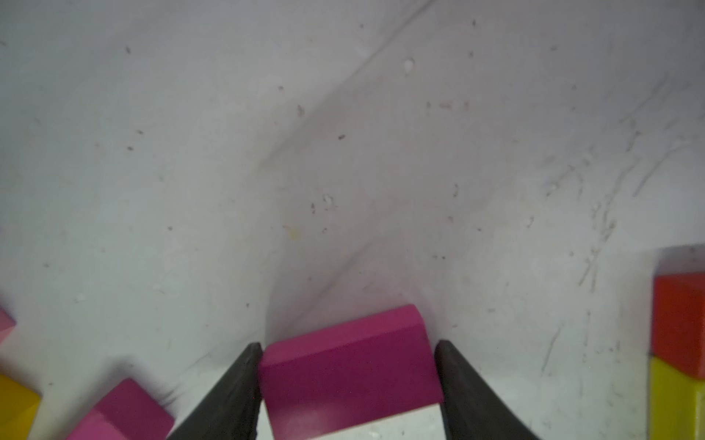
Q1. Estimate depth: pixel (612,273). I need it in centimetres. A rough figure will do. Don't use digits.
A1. Nine centimetres

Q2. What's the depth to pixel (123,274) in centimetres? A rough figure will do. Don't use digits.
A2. Ten centimetres

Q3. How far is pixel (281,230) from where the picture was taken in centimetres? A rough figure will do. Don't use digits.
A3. Ten centimetres

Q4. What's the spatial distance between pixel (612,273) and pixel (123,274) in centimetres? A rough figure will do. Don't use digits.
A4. Nineteen centimetres

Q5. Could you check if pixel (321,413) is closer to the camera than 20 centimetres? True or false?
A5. True

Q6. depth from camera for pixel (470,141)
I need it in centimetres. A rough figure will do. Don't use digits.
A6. Nine centimetres

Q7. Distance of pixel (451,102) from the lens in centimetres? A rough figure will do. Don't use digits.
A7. Nine centimetres

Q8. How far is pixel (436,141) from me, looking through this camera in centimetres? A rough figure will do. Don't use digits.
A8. Nine centimetres

